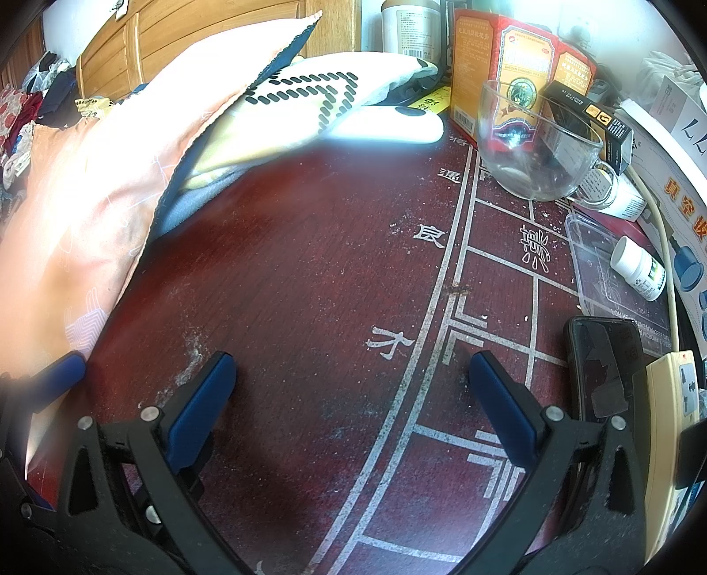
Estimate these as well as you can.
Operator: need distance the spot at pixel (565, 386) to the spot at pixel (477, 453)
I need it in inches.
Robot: 2.6 inches
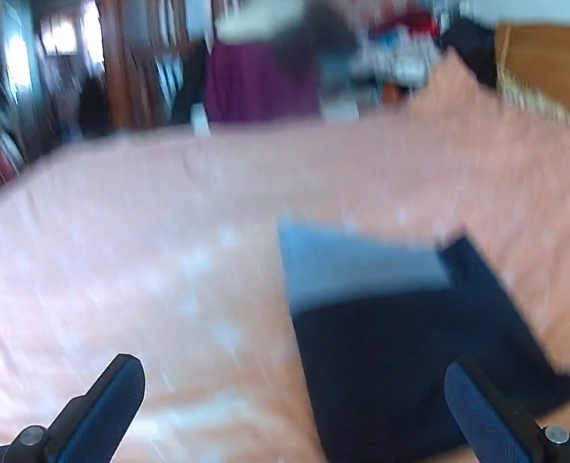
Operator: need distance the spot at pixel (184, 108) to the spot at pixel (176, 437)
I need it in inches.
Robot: 63.2 inches
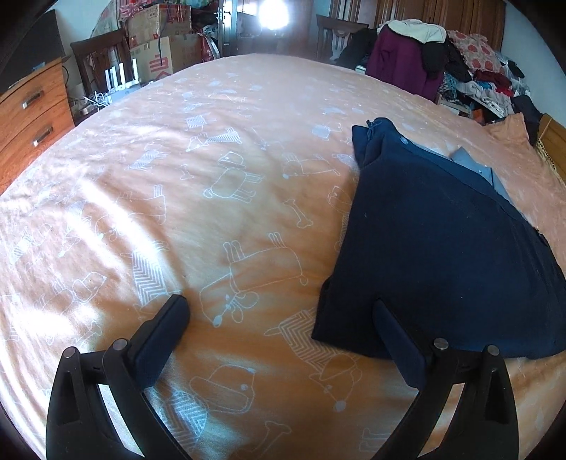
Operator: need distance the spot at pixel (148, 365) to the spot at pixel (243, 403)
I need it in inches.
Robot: 1.7 inches
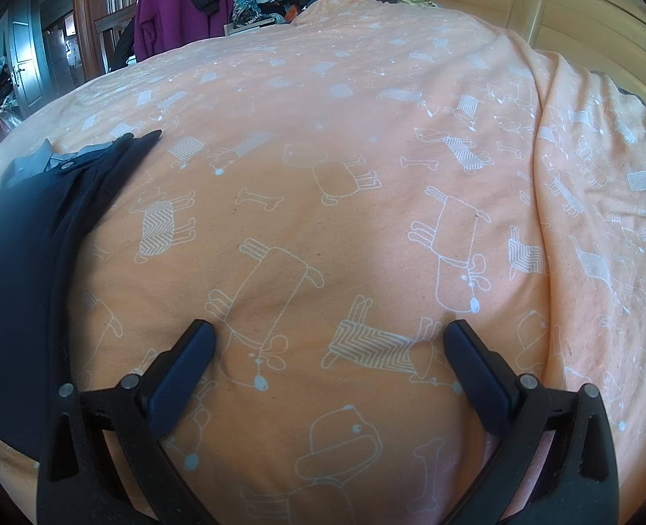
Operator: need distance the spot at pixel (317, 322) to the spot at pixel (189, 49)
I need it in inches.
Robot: 39.4 inches
